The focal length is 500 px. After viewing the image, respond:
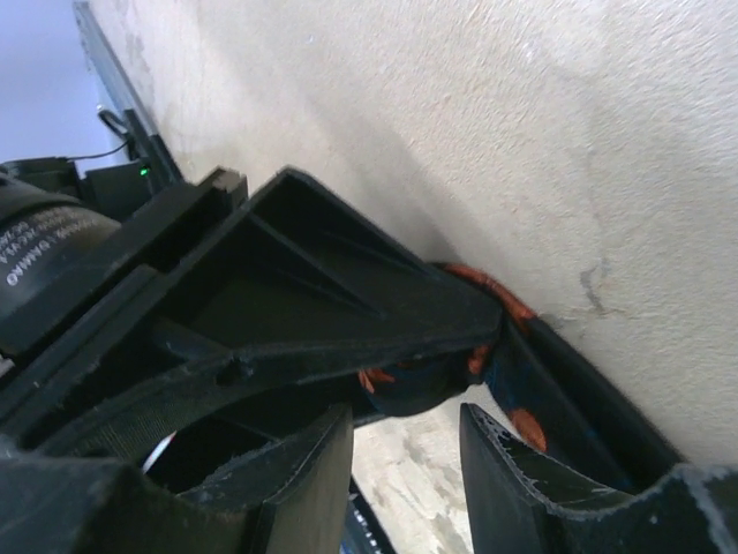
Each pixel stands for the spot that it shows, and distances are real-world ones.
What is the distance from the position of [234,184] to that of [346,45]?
75 mm

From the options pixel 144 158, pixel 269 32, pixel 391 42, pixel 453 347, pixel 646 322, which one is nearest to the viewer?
pixel 646 322

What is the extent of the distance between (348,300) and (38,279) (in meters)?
0.08

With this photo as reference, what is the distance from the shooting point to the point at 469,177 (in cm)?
15.3

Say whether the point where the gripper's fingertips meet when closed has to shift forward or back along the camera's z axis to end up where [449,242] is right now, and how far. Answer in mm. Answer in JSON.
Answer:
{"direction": "forward", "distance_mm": 27}

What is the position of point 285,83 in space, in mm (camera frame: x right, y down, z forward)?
(-39, -92, 243)

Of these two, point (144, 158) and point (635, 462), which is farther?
point (144, 158)

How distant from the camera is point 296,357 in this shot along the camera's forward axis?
12.7 centimetres

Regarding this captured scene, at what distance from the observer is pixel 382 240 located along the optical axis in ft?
0.50

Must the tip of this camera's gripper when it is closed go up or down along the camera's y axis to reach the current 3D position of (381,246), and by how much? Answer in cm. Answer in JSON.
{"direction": "up", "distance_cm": 4.7}

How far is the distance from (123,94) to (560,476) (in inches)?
25.85

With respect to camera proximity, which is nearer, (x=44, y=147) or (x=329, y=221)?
(x=329, y=221)

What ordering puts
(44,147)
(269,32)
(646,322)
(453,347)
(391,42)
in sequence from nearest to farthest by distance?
(646,322), (453,347), (391,42), (269,32), (44,147)

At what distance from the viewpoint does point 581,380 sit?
0.13 metres

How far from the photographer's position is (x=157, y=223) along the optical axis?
14.0 cm

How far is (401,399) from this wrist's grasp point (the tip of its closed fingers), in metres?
0.02

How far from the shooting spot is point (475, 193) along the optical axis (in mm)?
153

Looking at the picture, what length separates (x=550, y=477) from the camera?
0.08m

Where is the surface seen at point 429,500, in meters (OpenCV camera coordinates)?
(0.031, 0.113, 0.250)

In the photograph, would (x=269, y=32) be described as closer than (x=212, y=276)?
No

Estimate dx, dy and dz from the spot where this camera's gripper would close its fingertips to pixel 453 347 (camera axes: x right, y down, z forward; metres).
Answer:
(0.015, -0.017, 0.000)

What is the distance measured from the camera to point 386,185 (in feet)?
0.64

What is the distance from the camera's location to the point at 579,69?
11.2 centimetres

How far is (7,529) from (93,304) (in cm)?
10.1

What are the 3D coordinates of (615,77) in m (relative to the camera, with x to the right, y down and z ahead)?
(0.054, -0.043, 0.105)

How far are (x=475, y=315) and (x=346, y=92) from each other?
4.19 inches

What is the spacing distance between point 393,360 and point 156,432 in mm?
61
